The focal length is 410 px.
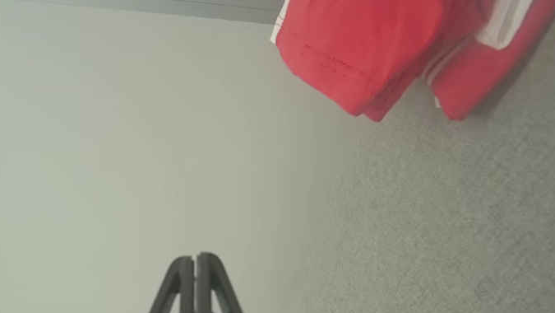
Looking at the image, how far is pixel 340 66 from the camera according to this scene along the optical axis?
0.23m

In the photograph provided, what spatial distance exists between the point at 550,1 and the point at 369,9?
0.238ft

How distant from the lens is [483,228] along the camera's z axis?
204mm

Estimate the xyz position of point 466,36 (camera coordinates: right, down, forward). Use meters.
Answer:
(0.081, -0.051, 0.208)

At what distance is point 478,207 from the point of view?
0.21 meters

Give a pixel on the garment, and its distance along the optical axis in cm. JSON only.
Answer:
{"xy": [364, 8], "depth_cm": 22.7}

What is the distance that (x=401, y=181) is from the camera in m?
0.29

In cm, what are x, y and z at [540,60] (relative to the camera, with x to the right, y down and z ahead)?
(9.8, -3.5, 18.2)

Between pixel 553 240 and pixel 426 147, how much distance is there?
10.1 centimetres

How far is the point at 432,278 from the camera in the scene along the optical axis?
23.9 centimetres

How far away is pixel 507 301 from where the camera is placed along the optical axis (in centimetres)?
18.5

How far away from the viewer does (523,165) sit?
18.6cm

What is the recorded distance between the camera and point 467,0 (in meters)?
0.21

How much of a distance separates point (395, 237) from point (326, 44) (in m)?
0.14
